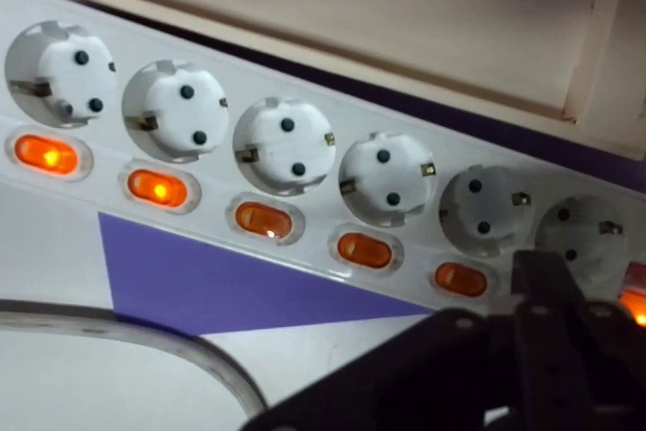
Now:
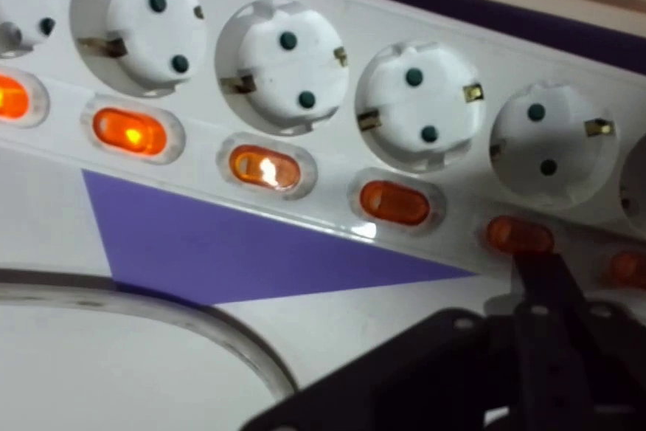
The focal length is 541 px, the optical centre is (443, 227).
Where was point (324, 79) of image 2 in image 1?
[312, 154]
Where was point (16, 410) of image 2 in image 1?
[7, 430]
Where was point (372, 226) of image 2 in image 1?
[346, 268]
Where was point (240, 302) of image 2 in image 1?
[224, 333]
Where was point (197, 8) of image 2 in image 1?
[222, 99]
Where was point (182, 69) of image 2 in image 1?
[200, 141]
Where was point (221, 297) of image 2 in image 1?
[209, 327]
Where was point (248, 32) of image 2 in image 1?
[256, 117]
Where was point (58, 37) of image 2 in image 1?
[111, 114]
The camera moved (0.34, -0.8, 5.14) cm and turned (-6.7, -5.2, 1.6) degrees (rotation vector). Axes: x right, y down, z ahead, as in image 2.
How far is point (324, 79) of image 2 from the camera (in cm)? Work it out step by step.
Same point in image 1: (312, 154)
Lens distortion: small
Corrected for the turn = (312, 154) rotated by (6.7, 5.2, -1.6) degrees = (358, 93)
Disparity in x = 358 - 324 = 34 px
Pixels from centre = 358 - 443 = -85 px
Depth = (focal length * move right - pixels from centre * move ahead) / disparity = (541 * 0.34 - (-85) * 5.14) / 34 = (183.94 - (-436.9)) / 34 = 620.84 / 34 = 18.3 cm
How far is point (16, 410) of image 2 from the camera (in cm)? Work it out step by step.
Same point in image 1: (7, 430)
Lens distortion: small
Corrected for the turn = (7, 430) rotated by (6.7, 5.2, -1.6) degrees = (100, 360)
Disparity in x = 100 - 16 = 84 px
Pixels from centre = 100 - 443 = -343 px
Depth = (focal length * move right - pixels from centre * move ahead) / disparity = (541 * 0.34 - (-343) * 5.14) / 84 = (183.94 - (-1763.02)) / 84 = 1946.96 / 84 = 23.2 cm
